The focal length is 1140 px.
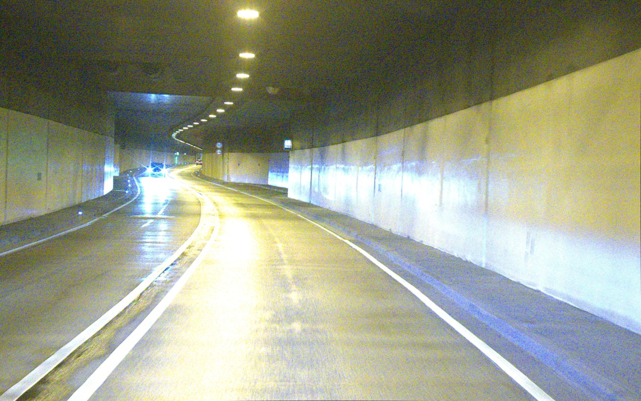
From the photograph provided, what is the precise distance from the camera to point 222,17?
2419 centimetres

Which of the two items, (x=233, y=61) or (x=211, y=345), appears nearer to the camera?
(x=211, y=345)

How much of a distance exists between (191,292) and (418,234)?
463 inches

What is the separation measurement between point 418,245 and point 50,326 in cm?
1187

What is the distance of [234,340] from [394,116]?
22.5m

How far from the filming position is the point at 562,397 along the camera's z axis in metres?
7.92

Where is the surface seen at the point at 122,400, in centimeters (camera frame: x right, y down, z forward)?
(-134, 139, 783)

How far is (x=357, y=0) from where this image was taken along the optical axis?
22.4m

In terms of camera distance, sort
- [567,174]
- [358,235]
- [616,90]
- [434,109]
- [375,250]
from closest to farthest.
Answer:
[616,90] < [567,174] < [375,250] < [434,109] < [358,235]

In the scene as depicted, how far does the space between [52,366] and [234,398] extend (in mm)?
2018

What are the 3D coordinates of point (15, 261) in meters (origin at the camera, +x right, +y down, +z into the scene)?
(-5.26, 1.12, 19.91)

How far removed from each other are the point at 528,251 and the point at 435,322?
4.12m

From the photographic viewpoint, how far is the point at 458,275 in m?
16.1

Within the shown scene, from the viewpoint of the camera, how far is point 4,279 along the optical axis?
652 inches

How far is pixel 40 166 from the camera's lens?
100 ft

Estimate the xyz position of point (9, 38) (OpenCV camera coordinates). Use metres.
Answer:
(-7.11, -3.60, 26.37)

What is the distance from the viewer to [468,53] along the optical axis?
20636 millimetres

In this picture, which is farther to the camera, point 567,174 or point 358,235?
point 358,235

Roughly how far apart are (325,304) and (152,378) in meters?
4.90

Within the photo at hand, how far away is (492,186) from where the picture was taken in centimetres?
1839

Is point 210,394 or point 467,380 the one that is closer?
point 210,394

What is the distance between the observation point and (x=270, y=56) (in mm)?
33962

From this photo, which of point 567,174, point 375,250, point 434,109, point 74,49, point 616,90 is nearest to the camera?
point 616,90
